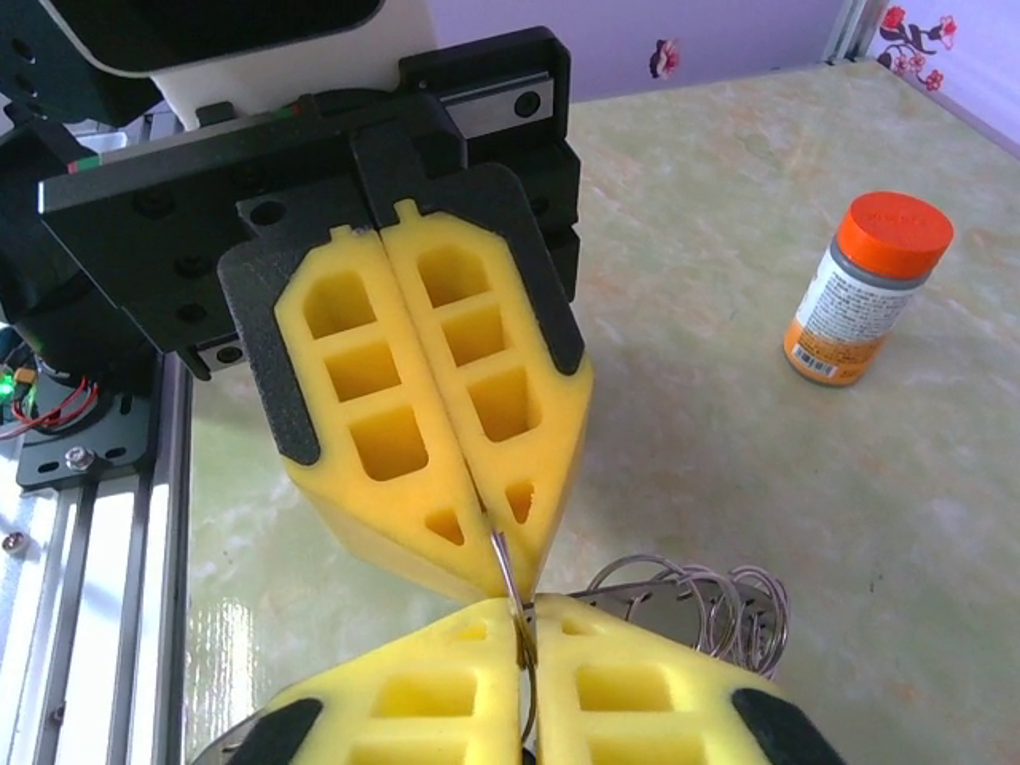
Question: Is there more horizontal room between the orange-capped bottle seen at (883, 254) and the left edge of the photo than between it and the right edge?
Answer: yes

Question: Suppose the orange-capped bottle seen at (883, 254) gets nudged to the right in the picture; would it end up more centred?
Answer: no

